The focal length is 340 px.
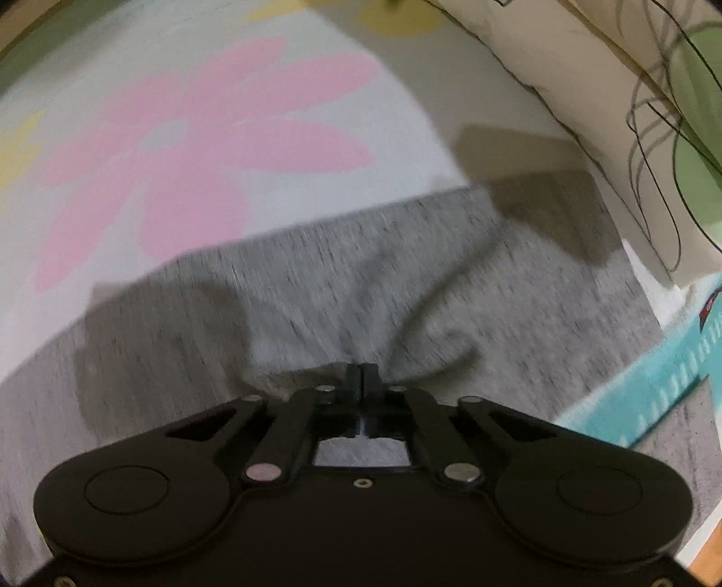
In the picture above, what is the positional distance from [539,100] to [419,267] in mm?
142

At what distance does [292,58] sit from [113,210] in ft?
0.46

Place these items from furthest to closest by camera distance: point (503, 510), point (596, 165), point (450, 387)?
point (596, 165), point (450, 387), point (503, 510)

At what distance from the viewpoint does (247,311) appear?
131mm

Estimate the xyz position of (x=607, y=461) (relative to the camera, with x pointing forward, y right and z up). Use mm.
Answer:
(52, 50, -33)

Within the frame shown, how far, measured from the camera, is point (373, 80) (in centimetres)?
15.9

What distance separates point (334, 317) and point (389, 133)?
9.4 centimetres

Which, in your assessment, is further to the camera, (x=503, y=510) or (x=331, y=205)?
(x=331, y=205)

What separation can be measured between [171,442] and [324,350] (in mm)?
77

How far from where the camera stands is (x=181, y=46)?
6.73 inches

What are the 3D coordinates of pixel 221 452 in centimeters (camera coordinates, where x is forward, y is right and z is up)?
(6.2, -3.1, -3.2)

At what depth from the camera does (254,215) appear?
138 mm

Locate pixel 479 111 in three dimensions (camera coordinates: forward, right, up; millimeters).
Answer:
(155, 62, 106)

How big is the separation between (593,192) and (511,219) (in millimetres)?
61

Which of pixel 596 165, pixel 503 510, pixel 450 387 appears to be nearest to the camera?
pixel 503 510

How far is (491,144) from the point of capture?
150 mm

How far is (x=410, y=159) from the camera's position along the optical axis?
0.481 ft

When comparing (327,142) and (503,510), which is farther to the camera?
(327,142)

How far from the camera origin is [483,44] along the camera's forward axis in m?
0.17

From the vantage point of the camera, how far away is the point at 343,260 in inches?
5.34

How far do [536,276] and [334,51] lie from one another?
0.18m

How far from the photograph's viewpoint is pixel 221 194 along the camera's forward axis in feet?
0.46
